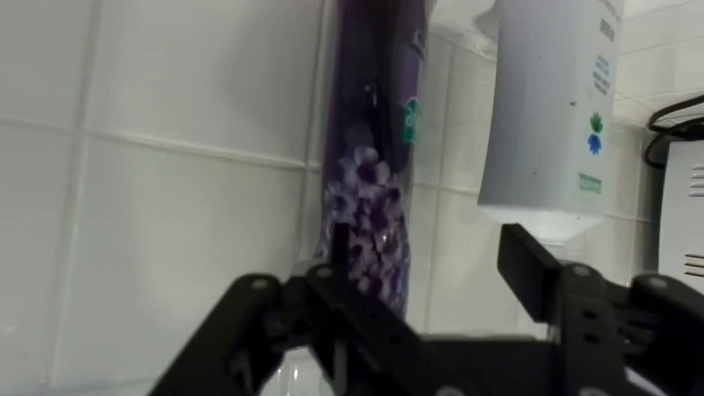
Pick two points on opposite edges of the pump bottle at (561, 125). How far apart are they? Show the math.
Real size ~ 6.2 cm
Endpoints: (492, 120), (610, 129)
Size in pixels = sqrt((610 - 492)**2 + (129 - 120)**2) = 118 px
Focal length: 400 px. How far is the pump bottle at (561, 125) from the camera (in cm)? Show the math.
Distance = focal length * real size / size in pixels = 400 * 6.2 / 118 = 21.0 cm
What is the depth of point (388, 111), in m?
0.175
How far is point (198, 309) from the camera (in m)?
0.206
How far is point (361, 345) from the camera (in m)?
0.088
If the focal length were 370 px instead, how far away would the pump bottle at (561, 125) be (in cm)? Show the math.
Distance = focal length * real size / size in pixels = 370 * 6.2 / 118 = 19.4 cm
